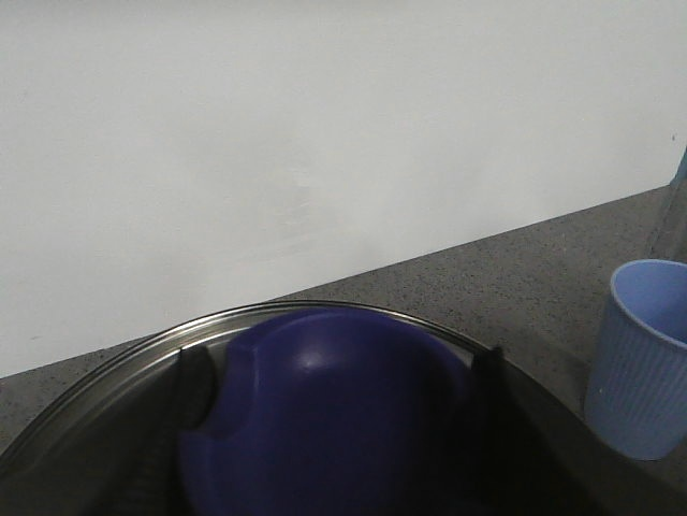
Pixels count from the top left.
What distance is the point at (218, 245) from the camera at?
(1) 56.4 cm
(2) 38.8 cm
(2) 38.8 cm
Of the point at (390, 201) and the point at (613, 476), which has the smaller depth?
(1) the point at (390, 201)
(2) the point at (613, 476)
(2) the point at (613, 476)
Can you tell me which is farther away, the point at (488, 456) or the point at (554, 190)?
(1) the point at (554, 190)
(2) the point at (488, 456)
(1) the point at (554, 190)
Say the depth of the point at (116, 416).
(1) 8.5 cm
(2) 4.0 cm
(1) 8.5 cm
